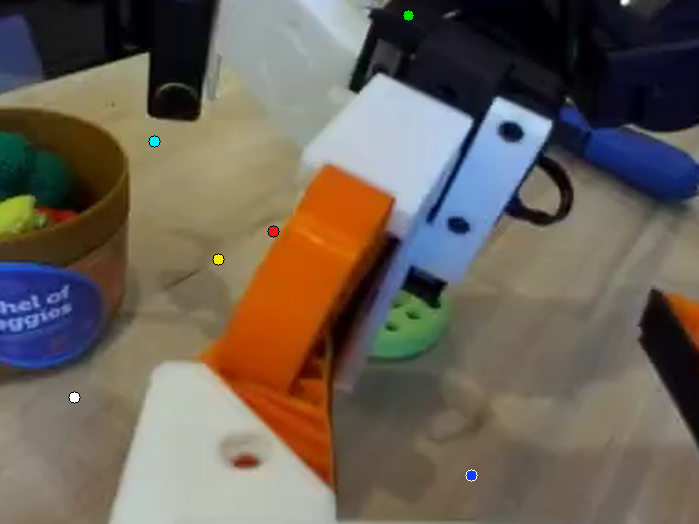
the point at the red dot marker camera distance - 0.502 m
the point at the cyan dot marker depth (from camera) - 0.589 m
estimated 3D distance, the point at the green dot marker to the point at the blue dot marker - 0.235 m
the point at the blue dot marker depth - 0.346 m
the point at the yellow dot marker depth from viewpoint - 0.466 m
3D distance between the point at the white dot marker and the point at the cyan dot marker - 0.299 m
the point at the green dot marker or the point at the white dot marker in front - The point at the green dot marker
